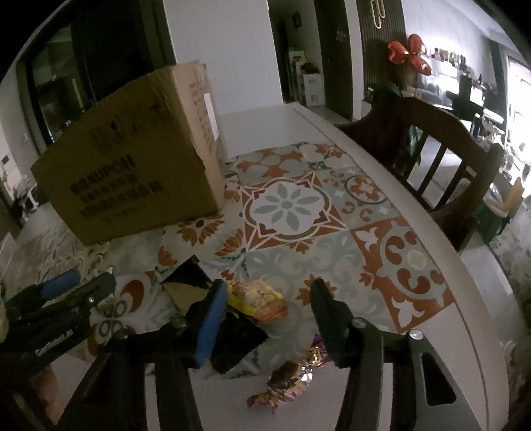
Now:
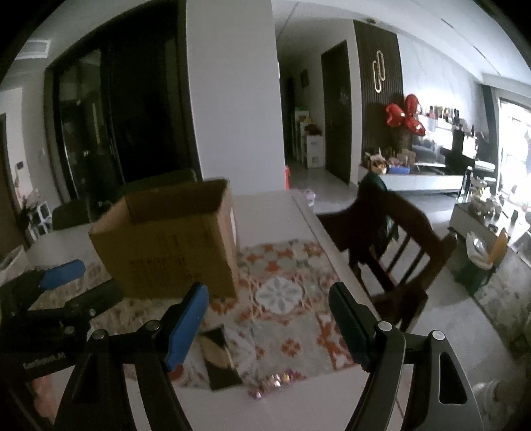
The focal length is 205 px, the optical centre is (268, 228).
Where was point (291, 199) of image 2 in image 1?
[291, 110]
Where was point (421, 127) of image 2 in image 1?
[427, 66]
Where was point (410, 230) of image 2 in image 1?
[444, 140]
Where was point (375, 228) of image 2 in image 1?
[396, 144]
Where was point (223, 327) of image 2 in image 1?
[197, 262]
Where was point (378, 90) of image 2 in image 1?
[379, 26]
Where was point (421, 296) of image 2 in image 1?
[470, 221]
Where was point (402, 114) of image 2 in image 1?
[406, 52]
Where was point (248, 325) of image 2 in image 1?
[237, 256]
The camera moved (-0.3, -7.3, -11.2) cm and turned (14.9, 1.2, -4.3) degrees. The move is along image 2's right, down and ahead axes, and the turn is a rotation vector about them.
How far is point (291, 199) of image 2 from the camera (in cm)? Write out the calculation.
In image 1: (291, 110)
Lens distortion: too large to triangulate
Depth ≈ 61.4 cm
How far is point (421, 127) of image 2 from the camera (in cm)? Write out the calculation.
In image 1: (427, 66)
Lens distortion: too large to triangulate
Depth ≈ 162.6 cm
